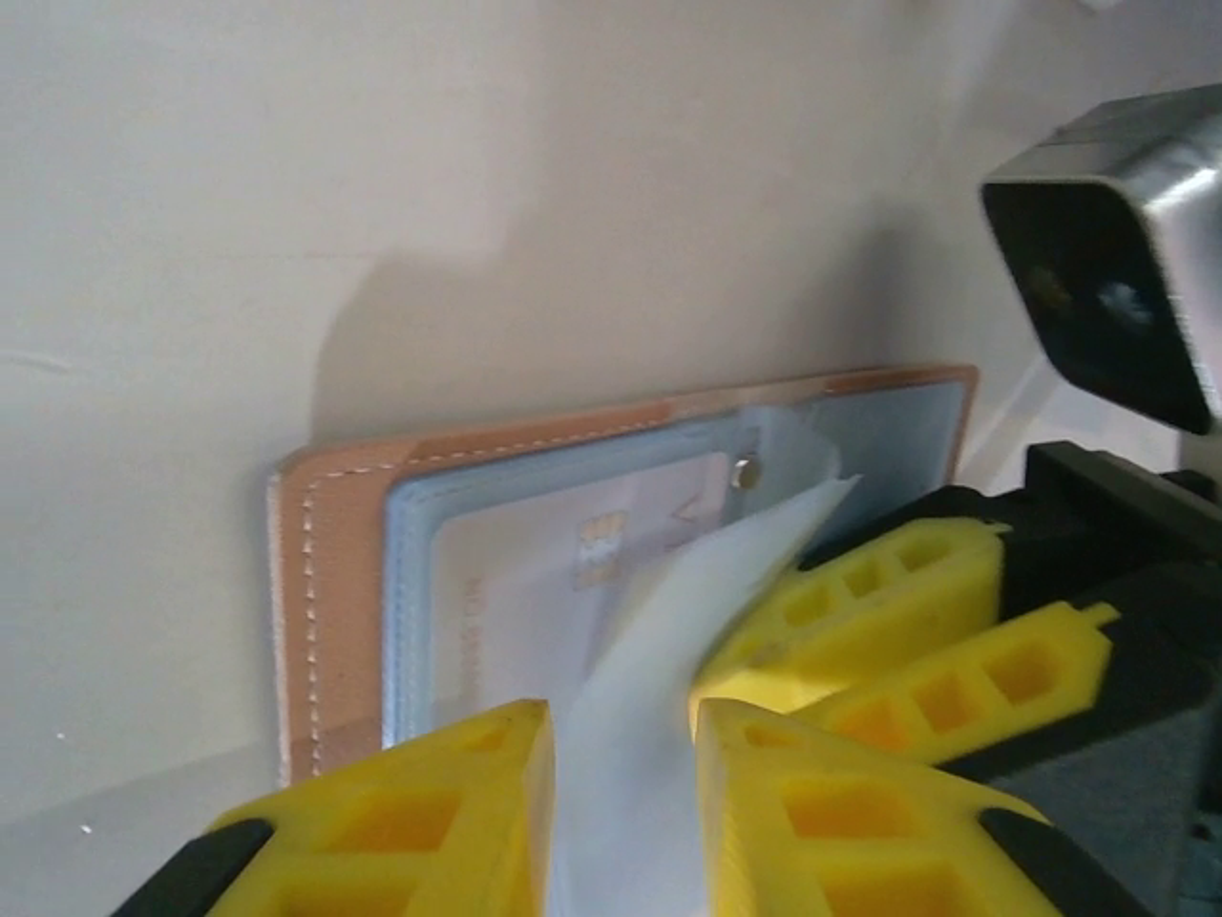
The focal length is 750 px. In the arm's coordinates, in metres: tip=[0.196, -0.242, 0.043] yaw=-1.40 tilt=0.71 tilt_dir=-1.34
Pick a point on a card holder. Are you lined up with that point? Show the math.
Card holder: at (316, 574)
Where the gripper would land if lowered vertically: (513, 644)
Gap right in the image ≈ -0.025 m
Gap up in the image ≈ 0.022 m
Image right, in the arm's axes = (cos(yaw), sin(yaw)) = (cos(-1.40), sin(-1.40)) = (0.170, -0.985)
Image up, in the arm's axes = (-sin(yaw), cos(yaw)) = (0.985, 0.170)
Move = gap right × image right + gap up × image up = -0.025 × (0.170, -0.985) + 0.022 × (0.985, 0.170) = (0.017, 0.028) m
Target = tip + move = (0.196, -0.242) + (0.017, 0.028) = (0.213, -0.214) m
Length of the move = √(0.017² + 0.028²) = 0.033 m
Lined up (within 0.02 m)? 0.033 ≥ 0.02, so no
